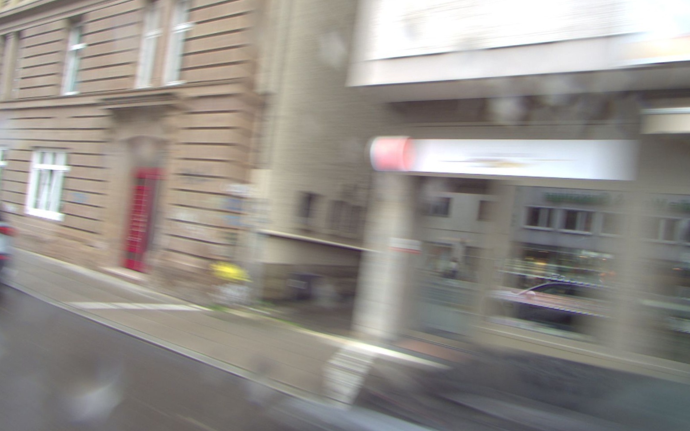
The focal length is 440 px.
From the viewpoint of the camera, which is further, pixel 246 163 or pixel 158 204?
pixel 158 204

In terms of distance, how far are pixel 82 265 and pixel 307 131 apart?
5.88 m

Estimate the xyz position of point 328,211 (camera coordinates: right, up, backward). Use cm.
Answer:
(-40, 8, -1074)

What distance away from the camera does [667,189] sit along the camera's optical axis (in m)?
4.82

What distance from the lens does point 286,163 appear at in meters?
9.35

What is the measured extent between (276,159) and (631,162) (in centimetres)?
619

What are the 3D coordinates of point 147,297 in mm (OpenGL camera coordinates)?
(-3605, -1442, -8022)

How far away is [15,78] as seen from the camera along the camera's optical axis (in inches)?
540

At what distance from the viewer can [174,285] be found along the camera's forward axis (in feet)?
26.9

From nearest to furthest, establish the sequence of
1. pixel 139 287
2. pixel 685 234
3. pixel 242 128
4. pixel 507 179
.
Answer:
pixel 507 179
pixel 242 128
pixel 139 287
pixel 685 234

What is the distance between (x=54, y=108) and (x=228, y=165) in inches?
268

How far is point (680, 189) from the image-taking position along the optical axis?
4753mm

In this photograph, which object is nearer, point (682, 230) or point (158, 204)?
point (158, 204)

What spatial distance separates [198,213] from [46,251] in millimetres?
5533

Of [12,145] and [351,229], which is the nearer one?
[351,229]

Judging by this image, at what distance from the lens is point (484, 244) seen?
635 cm

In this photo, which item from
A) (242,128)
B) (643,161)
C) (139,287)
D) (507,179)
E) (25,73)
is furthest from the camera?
(25,73)

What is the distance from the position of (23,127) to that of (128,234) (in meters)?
5.65

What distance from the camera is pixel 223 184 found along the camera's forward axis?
26.1 feet

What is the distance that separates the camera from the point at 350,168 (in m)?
11.4

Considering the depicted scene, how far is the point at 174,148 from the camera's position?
869 cm

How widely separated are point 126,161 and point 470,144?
7.64m

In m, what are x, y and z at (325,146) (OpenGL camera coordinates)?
(-0.46, 1.55, -10.43)
